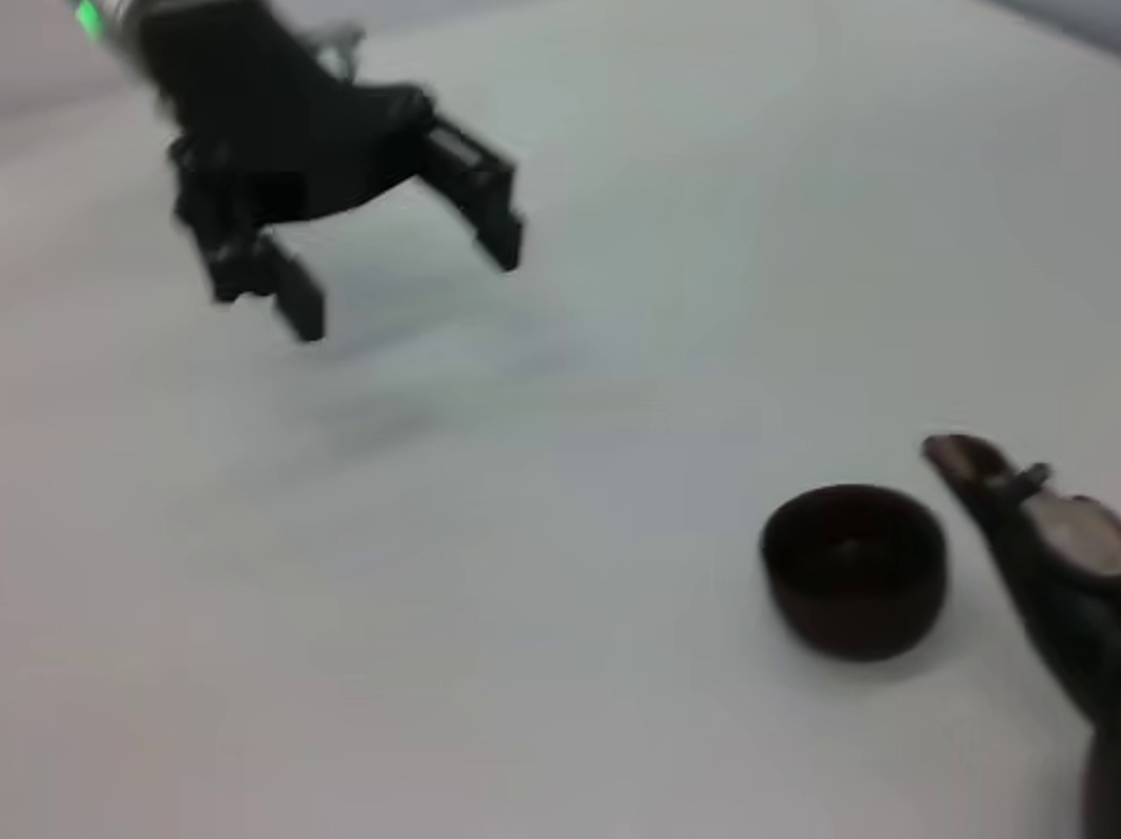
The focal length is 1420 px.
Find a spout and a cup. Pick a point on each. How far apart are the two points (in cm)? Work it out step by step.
Spout: pixel (1028, 527), depth ≈ 28.6 cm
Cup: pixel (856, 567), depth ≈ 41.3 cm
Offset across the image ≈ 3.6 cm
Depth offset = 41.3 − 28.6 = 12.7 cm
Total distance = √(offset across the image² + depth offset²) = √(3.6² + 12.7²) = 13.2 cm
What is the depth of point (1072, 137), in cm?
68.5
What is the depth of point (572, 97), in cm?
81.5
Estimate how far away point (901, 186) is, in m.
0.659
